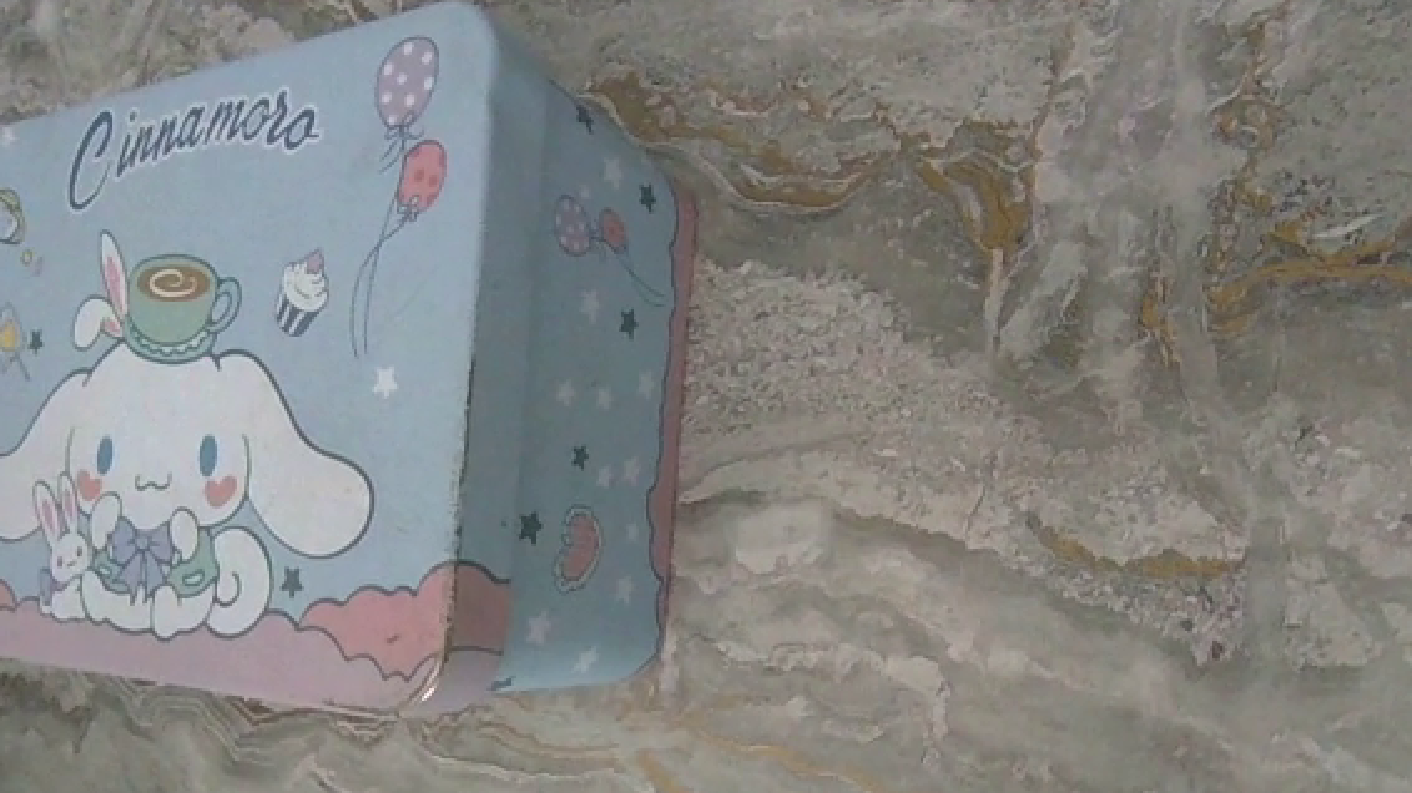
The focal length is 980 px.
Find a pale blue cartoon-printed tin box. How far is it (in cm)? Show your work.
Position in the image: (323, 315)
Opposite edges: (326, 38), (326, 706)
Size in the image = 706 - 38 = 668 px
Actual size ≈ 12.8 cm
Depth = focal length * actual size / size in the image = 980 * 12.8 / 668 = 18.8 cm
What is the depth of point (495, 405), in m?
0.17
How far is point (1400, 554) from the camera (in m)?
0.17
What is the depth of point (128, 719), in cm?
31.2
